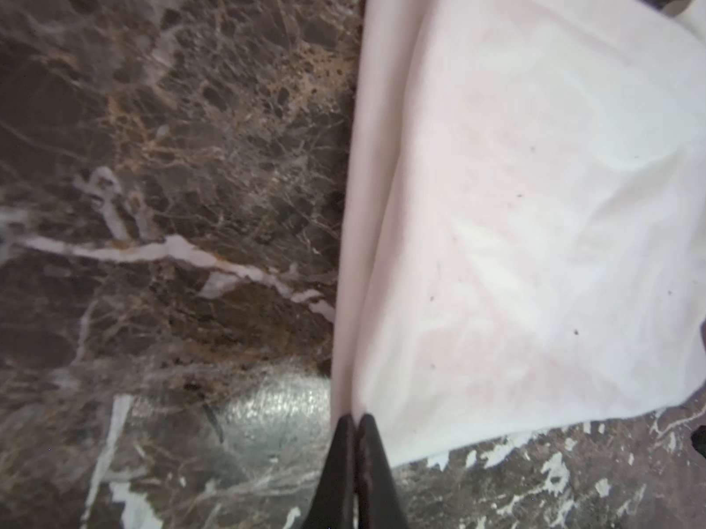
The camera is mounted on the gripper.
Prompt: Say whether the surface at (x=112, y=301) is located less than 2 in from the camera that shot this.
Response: No

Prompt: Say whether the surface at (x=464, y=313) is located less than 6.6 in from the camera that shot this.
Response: Yes

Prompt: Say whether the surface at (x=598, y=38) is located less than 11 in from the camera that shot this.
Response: Yes

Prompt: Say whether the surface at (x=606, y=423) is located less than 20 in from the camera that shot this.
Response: Yes

